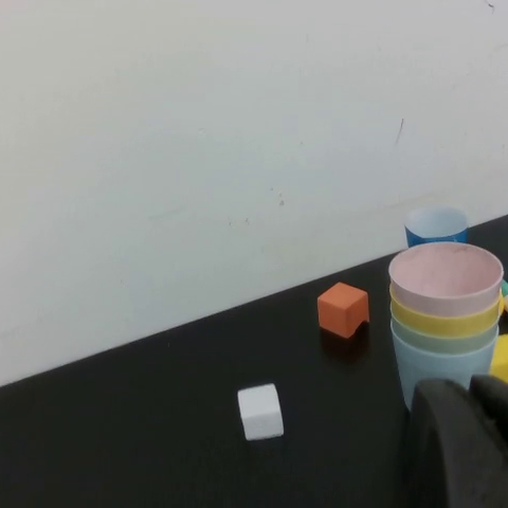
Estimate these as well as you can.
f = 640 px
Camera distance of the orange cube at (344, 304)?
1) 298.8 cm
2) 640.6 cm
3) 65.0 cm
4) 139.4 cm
3)
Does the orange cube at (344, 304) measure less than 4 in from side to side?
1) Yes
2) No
1)
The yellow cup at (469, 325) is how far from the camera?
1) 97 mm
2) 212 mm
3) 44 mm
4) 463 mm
4)
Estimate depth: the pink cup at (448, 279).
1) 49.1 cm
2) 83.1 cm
1)
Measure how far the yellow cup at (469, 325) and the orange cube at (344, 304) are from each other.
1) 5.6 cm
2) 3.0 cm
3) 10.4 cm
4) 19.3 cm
4)
